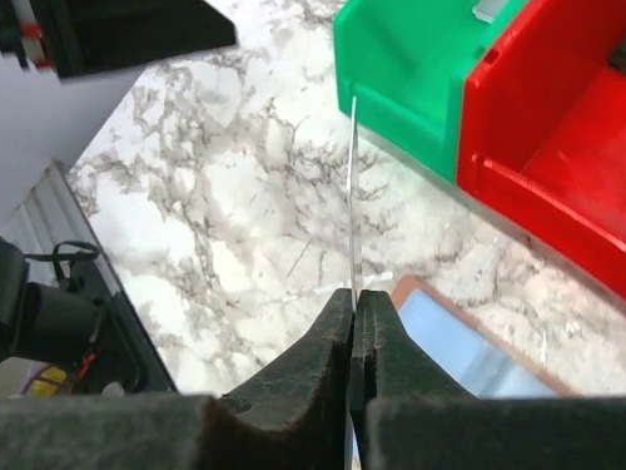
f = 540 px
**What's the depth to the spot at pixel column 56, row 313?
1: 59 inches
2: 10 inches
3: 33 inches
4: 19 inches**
4

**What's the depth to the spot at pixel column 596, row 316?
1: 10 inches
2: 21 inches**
1

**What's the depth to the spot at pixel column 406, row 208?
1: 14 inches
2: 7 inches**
1

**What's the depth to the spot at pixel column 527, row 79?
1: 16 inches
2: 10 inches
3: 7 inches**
2

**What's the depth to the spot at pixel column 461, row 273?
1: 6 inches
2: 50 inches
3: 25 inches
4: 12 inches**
4

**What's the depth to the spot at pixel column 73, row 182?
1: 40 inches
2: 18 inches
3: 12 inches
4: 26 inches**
4

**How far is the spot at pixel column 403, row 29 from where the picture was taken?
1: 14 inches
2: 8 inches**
1

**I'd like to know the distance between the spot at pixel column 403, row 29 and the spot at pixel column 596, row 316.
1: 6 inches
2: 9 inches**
2

